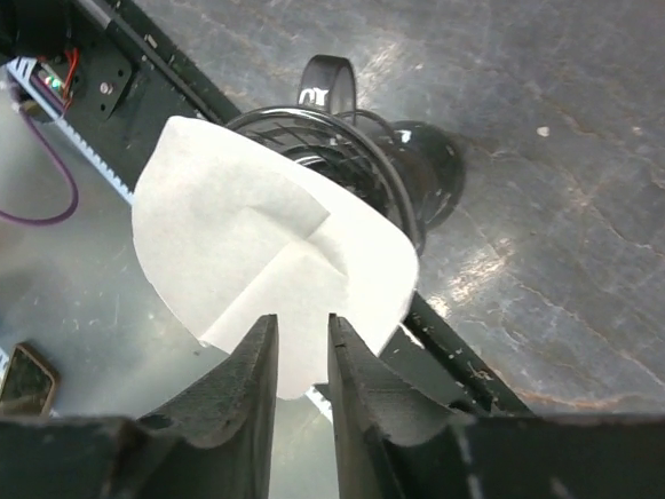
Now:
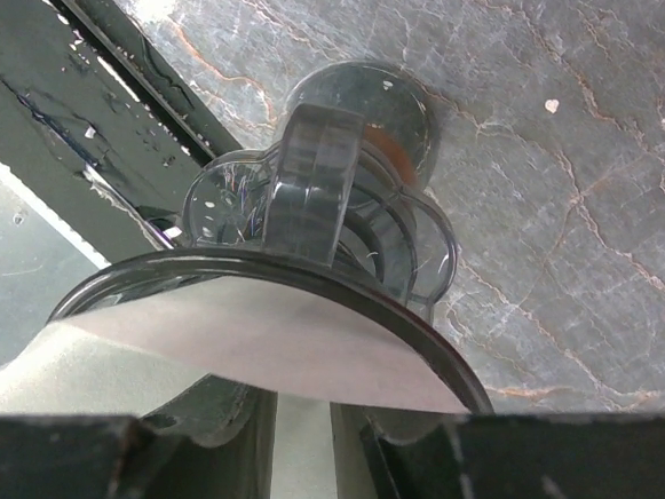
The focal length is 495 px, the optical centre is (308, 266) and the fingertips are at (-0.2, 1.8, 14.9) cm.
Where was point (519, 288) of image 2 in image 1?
[558, 290]
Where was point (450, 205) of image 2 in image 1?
[483, 221]
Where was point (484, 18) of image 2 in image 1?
[479, 80]
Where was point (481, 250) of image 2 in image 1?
[517, 257]
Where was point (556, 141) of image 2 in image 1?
[554, 157]
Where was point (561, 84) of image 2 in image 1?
[545, 115]
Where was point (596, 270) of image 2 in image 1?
[624, 264]
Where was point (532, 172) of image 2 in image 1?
[542, 184]
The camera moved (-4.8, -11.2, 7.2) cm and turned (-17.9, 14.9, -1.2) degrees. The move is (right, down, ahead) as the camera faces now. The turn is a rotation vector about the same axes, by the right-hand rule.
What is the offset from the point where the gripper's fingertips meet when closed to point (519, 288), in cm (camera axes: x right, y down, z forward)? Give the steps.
Match in image 1: (558, 290)
Lens distortion: small
Corrected for the turn = (558, 290) rotated by (17.9, -14.9, 1.2) degrees = (418, 140)
Shift in y = 140 - 288 = -148 px
Pixels from centre = 140 - 266 = -126 px
Depth = (focal length * move down - pixels from centre * move ahead) / shift = (495 * (-11.2) - (-126) * 7.2) / (-148) = (-5544 - (-907.2)) / (-148) = -4636.8 / (-148) = 31.3 cm
Right of the camera = (x - centre x) * depth / focal length = (519 - 308) * 31.3 / 495 = 13.3 cm
Down from the camera = (y - centre y) * depth / focal length = (288 - 266) * 31.3 / 495 = 1.4 cm
From the fingertips = (right, down, depth) - fingertips = (13.3, 1.4, 31.3) - (-0.2, 1.8, 14.9) = (13.5, -0.4, 16.4) cm
Is that point where the fingertips would close? no
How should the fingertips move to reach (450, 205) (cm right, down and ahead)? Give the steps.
Match in image 1: (483, 221)
Lens distortion: small
Corrected for the turn = (483, 221) rotated by (17.9, -14.9, 1.2) degrees = (357, 64)
Shift in y = 64 - 205 = -141 px
Pixels from centre = 64 - 266 = -202 px
Depth = (focal length * move down - pixels from centre * move ahead) / shift = (495 * (-11.2) - (-202) * 7.2) / (-141) = (-5544 - (-1454.4)) / (-141) = -4089.6 / (-141) = 29.0 cm
Right of the camera = (x - centre x) * depth / focal length = (450 - 308) * 29.0 / 495 = 8.3 cm
Down from the camera = (y - centre y) * depth / focal length = (205 - 266) * 29.0 / 495 = -3.6 cm
From the fingertips = (right, down, depth) - fingertips = (8.3, -3.6, 29.0) - (-0.2, 1.8, 14.9) = (8.5, -5.4, 14.1) cm
Is that point where the fingertips would close? no
